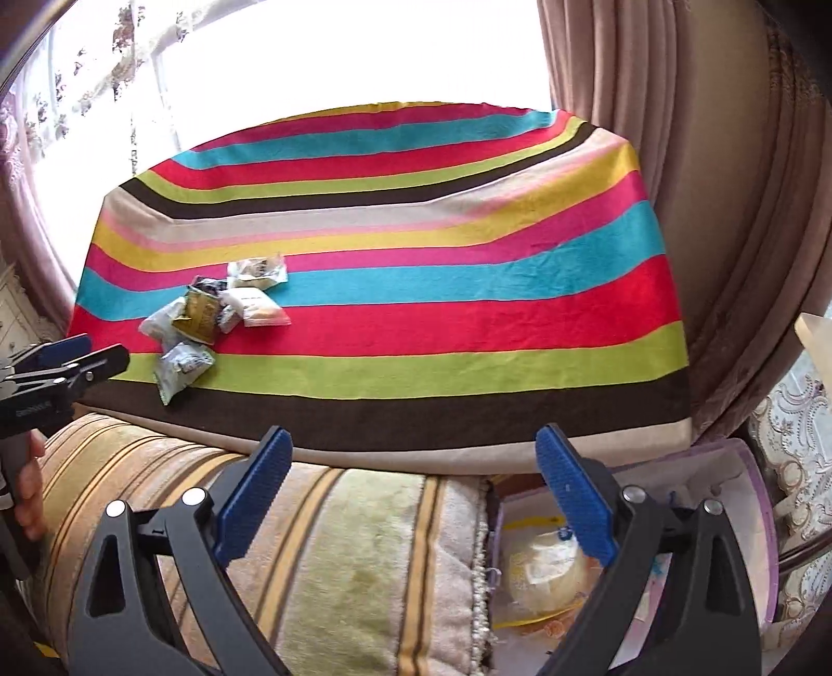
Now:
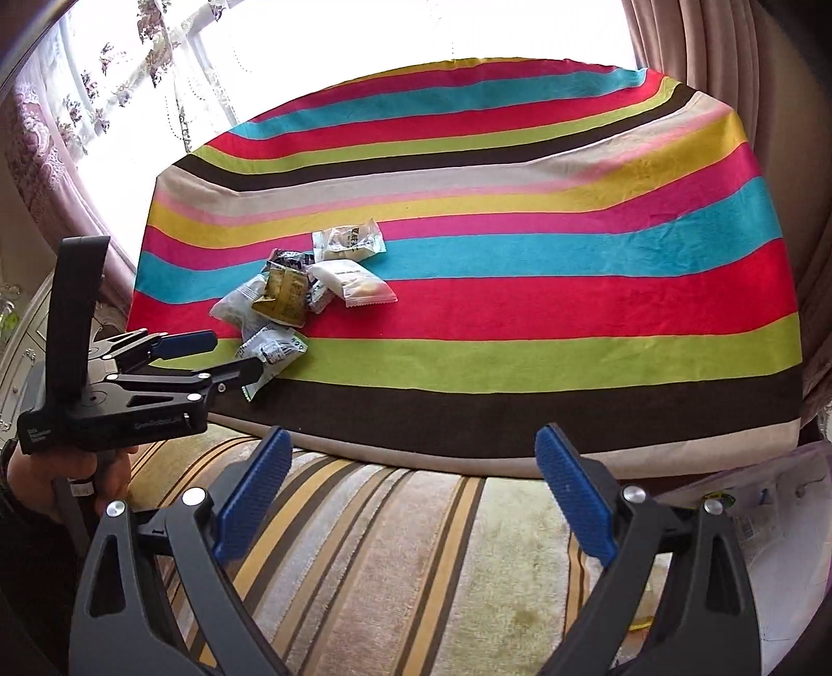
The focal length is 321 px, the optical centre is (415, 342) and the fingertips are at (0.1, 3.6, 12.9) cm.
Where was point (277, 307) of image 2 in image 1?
[192, 325]
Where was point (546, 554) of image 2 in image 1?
[389, 528]
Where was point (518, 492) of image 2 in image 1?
[373, 478]
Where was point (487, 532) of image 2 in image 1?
[336, 505]
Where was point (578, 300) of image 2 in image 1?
[447, 322]
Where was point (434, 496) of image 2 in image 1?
[298, 478]
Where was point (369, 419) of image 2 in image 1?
[258, 420]
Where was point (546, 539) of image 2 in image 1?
[390, 516]
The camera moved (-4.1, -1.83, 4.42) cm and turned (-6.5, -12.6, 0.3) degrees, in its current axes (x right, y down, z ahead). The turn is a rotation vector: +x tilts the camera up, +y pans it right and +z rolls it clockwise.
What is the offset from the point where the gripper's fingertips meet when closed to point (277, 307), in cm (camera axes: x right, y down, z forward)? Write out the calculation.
In image 1: (192, 325)
Lens distortion: large, but it mostly cancels out here
Without the rotation = (192, 325) rotated by (6.5, 12.6, -0.3) degrees = (282, 293)
Disparity in y = 293 - 307 = -14 px
Pixels from centre = 293 - 342 = -49 px
Depth = (focal length * move down - pixels from centre * move ahead) / disparity = (321 * (-1.83) - (-49) * 4.42) / (-14) = (-587.43 - (-216.58)) / (-14) = -370.85 / (-14) = 26.5 cm
Right of the camera: about -12.3 cm
Down from the camera: about -3.1 cm
From the fingertips = (right, down, depth) - fingertips = (-12.3, -3.1, 26.5) - (0.1, 3.6, 12.9) = (-12.4, -6.7, 13.6) cm
Between the fingers? no
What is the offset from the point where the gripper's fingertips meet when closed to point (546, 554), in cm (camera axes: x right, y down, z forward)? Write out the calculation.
In image 1: (389, 528)
Lens distortion: too large to triangulate
Depth by eye: about 12.0 cm
Right of the camera: about 6.3 cm
Down from the camera: about 10.2 cm
From the fingertips = (right, down, depth) - fingertips = (6.3, 10.2, 12.0) - (0.1, 3.6, 12.9) = (6.2, 6.6, -0.9) cm
Between the fingers? no
